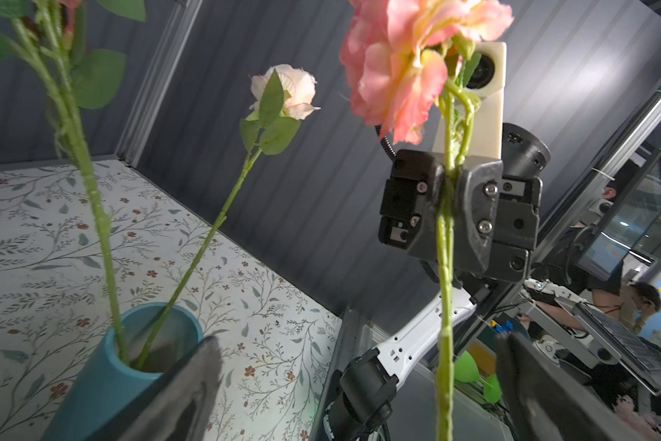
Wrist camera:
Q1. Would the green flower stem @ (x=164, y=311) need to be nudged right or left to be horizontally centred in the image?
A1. Right.

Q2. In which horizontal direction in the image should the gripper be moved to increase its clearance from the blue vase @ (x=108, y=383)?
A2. Right.

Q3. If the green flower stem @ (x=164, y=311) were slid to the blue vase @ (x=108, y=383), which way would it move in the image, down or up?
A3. Down.

